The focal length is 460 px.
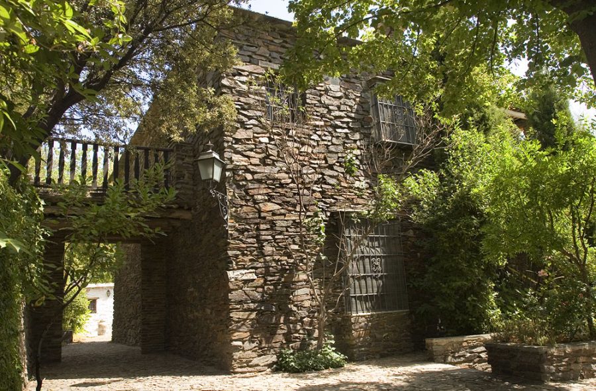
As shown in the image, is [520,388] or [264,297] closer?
[520,388]

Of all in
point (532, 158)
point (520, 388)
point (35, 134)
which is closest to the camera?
point (35, 134)

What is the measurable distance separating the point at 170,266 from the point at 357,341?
478cm

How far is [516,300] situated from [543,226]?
2.60m

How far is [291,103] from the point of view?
26.7 ft

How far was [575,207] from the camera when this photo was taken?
20.4 ft

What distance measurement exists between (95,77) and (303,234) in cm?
393

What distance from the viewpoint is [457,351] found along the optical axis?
7277 millimetres

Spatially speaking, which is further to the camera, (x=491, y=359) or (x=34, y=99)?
(x=491, y=359)

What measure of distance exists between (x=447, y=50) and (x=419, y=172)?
394 centimetres

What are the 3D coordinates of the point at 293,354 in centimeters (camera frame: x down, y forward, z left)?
(251, 723, 7)

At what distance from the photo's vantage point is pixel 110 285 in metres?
26.0

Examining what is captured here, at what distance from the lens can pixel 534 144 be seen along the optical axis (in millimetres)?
6496

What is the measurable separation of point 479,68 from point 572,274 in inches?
130

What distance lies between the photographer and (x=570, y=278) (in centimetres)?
632

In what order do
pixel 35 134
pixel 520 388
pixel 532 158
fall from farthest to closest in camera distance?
1. pixel 532 158
2. pixel 520 388
3. pixel 35 134

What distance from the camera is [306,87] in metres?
5.83

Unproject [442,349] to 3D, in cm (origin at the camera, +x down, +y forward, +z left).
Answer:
(243, 720, -227)

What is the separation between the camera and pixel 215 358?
7.54 m

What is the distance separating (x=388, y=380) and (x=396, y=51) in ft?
14.4

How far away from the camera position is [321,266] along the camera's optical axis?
793 centimetres

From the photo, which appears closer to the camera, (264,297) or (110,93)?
(110,93)

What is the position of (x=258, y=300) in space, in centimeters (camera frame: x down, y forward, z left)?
(166, 723, 62)
